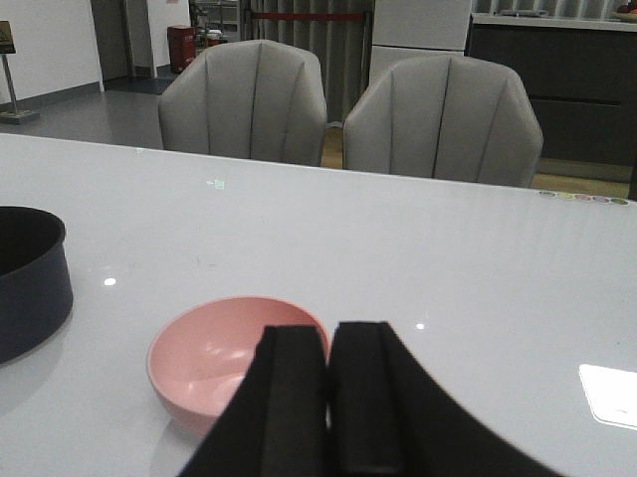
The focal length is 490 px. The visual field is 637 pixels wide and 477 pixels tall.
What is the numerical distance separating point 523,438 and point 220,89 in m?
1.221

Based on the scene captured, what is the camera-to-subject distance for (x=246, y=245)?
63.8cm

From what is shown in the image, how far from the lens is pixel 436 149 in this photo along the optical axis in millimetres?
1298

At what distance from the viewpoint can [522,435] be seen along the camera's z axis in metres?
0.374

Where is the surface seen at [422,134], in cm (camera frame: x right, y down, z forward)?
(26.3, -24.7, 128.6)

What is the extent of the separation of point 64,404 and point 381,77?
3.577ft

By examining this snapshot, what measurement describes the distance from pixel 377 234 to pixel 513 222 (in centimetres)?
20.9

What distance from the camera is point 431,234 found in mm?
678

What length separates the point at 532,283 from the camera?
0.569m

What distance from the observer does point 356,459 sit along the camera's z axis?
7.9 cm

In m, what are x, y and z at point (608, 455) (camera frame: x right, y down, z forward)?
(0.209, 0.167, 0.359)

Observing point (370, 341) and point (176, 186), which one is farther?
point (176, 186)

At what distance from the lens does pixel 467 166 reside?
1266 millimetres

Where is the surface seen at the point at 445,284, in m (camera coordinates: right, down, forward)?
(0.142, 0.065, 0.562)

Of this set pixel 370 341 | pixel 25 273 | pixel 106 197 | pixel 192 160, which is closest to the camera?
pixel 370 341

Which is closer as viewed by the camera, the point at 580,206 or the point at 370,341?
the point at 370,341

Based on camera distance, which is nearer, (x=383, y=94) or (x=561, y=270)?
(x=561, y=270)

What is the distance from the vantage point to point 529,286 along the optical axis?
56.2cm

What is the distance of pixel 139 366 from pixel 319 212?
14.86 inches

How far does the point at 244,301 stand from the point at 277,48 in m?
1.108

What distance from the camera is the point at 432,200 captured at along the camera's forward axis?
79.0cm

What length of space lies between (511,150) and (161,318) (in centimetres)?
96.4

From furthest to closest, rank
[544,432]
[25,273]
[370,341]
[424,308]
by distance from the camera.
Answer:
[424,308]
[25,273]
[544,432]
[370,341]
